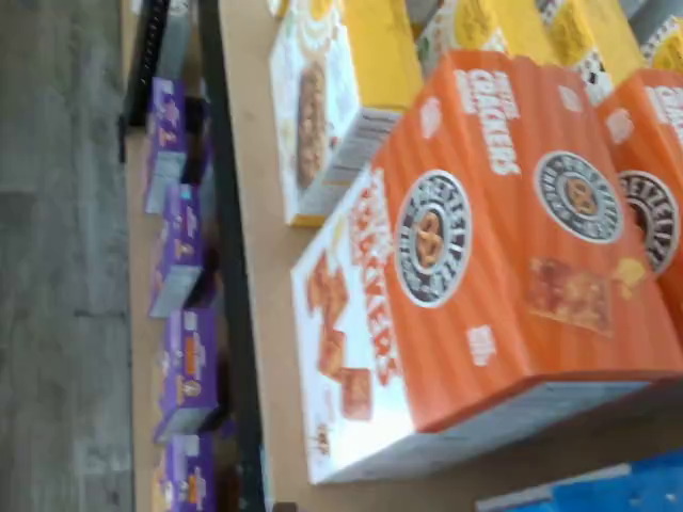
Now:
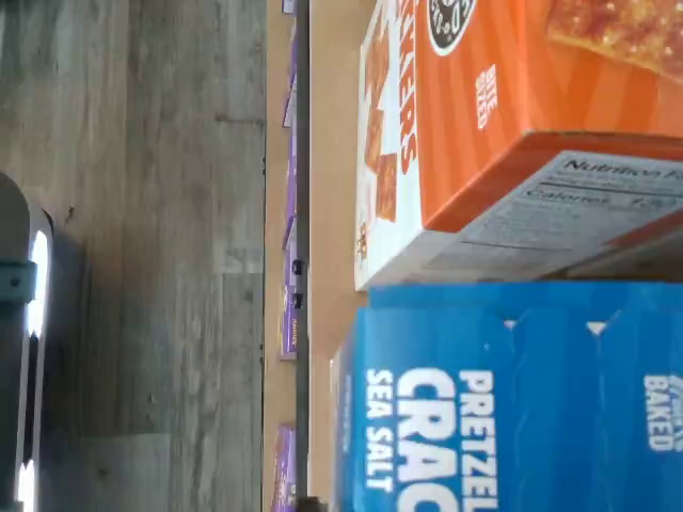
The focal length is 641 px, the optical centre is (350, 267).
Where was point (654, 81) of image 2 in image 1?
[592, 335]
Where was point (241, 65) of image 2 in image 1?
[101, 261]
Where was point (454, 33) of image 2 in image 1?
[436, 294]
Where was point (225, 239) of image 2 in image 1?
[86, 438]
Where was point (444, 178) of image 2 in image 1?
[440, 395]
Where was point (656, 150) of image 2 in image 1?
[598, 378]
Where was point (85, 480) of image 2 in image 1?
out of view
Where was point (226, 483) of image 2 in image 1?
out of view
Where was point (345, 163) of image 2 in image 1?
[290, 370]
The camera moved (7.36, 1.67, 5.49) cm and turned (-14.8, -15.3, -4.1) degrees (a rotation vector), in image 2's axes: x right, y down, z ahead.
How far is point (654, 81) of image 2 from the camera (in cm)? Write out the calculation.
In image 1: (592, 335)
Lens distortion: small
Corrected for the turn = (592, 335) rotated by (14.8, 15.3, 4.1) degrees = (817, 192)
Parallax in x = 817 - 654 = 163 px
Pixels from centre = 817 - 350 = 467 px
Depth = (focal length · move right - pixels from centre · move ahead) / parallax = (641 · 7.36 - 467 · 5.49) / 163 = (4717.76 - 2563.83) / 163 = 2153.93 / 163 = 13.2 cm
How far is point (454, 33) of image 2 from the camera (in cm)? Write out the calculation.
In image 1: (436, 294)
Lens distortion: small
Corrected for the turn = (436, 294) rotated by (14.8, 15.3, 4.1) degrees = (630, 134)
Parallax in x = 630 - 454 = 176 px
Pixels from centre = 630 - 350 = 280 px
Depth = (focal length · move right - pixels from centre · move ahead) / parallax = (641 · 7.36 - 280 · 5.49) / 176 = (4717.76 - 1537.2) / 176 = 3180.56 / 176 = 18.1 cm
